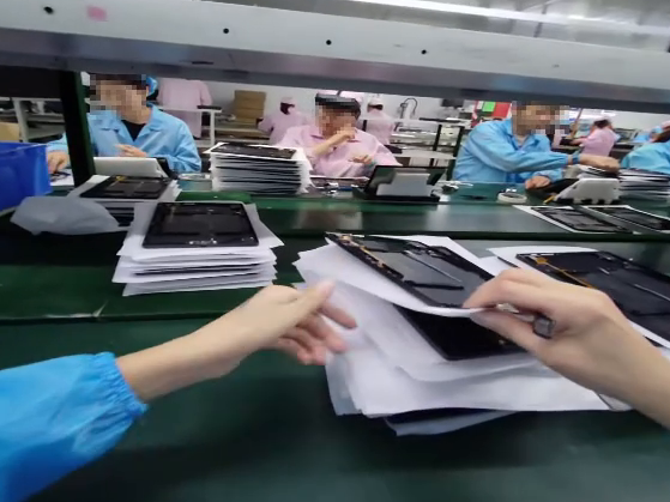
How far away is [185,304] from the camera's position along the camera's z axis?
513mm

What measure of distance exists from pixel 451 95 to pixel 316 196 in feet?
1.832

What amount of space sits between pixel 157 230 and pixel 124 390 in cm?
39.0

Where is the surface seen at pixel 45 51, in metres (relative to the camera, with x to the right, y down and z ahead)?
(-0.654, -0.591, 0.743)

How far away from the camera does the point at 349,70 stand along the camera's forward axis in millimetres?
1335

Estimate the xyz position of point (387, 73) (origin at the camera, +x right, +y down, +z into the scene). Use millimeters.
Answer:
(211, -946, 1433)

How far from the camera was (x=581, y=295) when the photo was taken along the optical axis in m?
0.252

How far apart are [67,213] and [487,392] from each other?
67.5 cm

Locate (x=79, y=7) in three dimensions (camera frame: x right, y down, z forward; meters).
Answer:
(-0.225, -0.282, 0.285)

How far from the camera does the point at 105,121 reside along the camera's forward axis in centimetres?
133.4

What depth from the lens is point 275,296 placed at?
1.003ft

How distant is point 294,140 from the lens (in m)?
1.424

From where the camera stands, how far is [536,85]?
5.052 feet

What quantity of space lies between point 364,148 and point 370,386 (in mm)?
1378

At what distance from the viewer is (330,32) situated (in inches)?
13.34

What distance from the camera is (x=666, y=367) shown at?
0.238m
